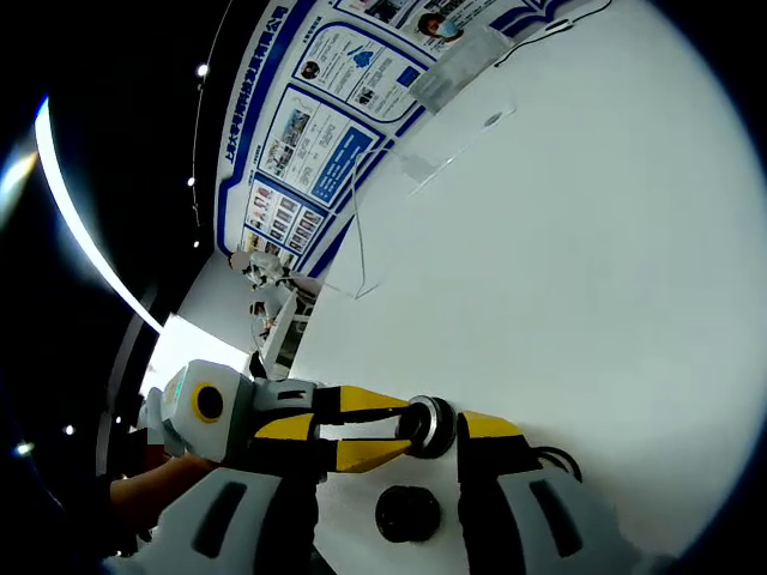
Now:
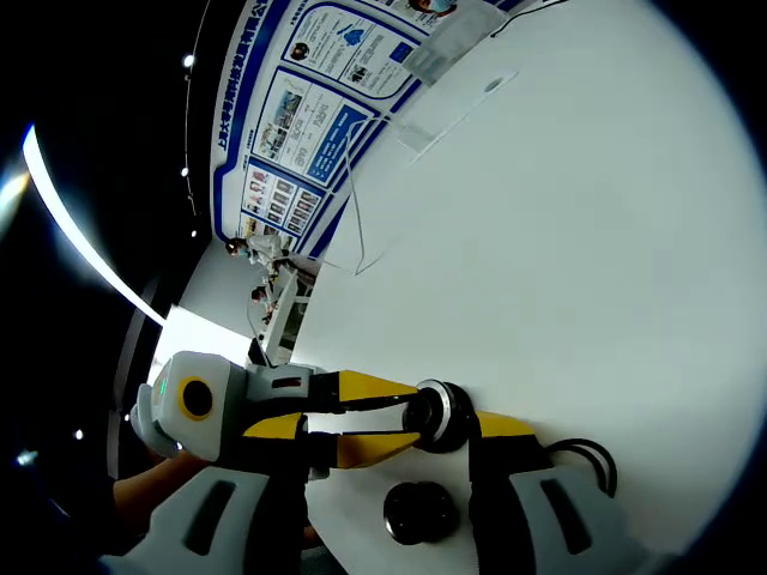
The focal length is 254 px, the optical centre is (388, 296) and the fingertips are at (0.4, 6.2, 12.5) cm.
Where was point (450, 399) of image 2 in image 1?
[437, 412]
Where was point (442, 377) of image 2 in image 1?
[431, 393]
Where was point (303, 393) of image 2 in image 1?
[307, 404]
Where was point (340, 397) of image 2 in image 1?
[341, 408]
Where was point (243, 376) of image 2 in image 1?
[251, 387]
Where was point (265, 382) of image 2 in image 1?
[271, 394]
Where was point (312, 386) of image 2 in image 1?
[315, 398]
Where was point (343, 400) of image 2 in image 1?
[343, 411]
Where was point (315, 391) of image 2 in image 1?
[318, 402]
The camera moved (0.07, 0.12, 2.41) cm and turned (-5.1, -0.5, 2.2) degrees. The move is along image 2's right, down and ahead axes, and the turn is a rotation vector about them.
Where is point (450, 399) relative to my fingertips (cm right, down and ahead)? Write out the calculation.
Match in image 1: (437, 412)
Lens distortion: too large to triangulate
Estimated depth ≈ 12.2 cm
Right of the camera ≈ 3.3 cm
Down from the camera ≈ 5.4 cm
From the fingertips = (right, down, depth) - fingertips = (3.3, 5.4, 12.2) - (0.4, 6.2, 12.5) = (2.9, -0.8, -0.3) cm
If I closed now, would that point be between the fingertips? maybe
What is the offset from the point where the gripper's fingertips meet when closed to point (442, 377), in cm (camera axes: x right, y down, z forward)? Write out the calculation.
Match in image 1: (431, 393)
Lens distortion: too large to triangulate
Estimated depth ≈ 15.7 cm
Right of the camera ≈ 3.5 cm
Down from the camera ≈ 5.3 cm
From the fingertips = (right, down, depth) - fingertips = (3.5, 5.3, 15.7) - (0.4, 6.2, 12.5) = (3.1, -0.9, 3.2) cm
If I closed now, would that point be between the fingertips? no
